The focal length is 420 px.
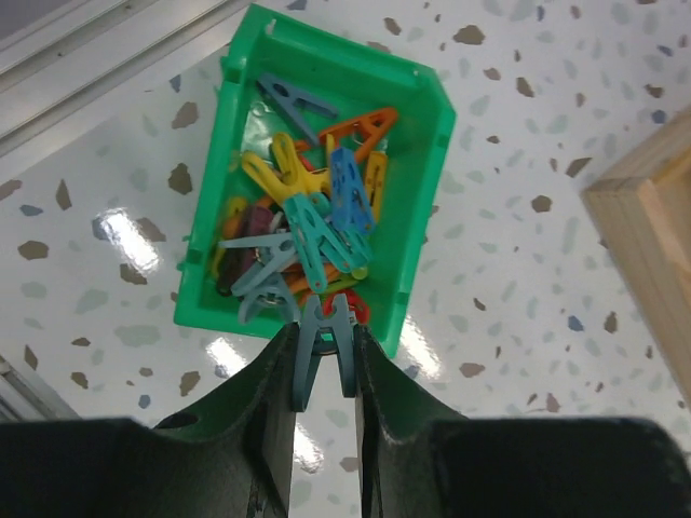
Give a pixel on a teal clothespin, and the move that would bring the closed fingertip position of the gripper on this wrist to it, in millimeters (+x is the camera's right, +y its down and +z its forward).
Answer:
[325,325], offset (-1, -3, -8)

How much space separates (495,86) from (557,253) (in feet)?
0.471

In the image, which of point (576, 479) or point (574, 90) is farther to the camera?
point (574, 90)

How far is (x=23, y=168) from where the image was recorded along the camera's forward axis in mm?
253

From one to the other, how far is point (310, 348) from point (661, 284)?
33.0 cm

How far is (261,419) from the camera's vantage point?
0.255ft

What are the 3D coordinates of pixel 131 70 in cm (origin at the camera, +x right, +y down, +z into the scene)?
(-14.1, -12.2, 26.5)

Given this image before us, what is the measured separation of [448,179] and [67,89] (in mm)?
260

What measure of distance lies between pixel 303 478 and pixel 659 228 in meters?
0.323

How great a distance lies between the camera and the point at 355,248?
10.34 inches

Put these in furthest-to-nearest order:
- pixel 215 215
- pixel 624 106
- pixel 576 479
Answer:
pixel 624 106
pixel 215 215
pixel 576 479

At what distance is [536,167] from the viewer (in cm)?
33.4

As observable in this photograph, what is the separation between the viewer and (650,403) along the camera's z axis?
1.292 feet

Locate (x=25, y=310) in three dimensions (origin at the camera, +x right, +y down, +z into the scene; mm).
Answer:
(-204, 30, 260)

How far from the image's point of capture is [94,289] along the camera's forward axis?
0.268 m

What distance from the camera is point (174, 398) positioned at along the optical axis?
0.288 meters

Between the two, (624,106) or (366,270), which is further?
(624,106)

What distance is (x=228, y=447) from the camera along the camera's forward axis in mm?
56
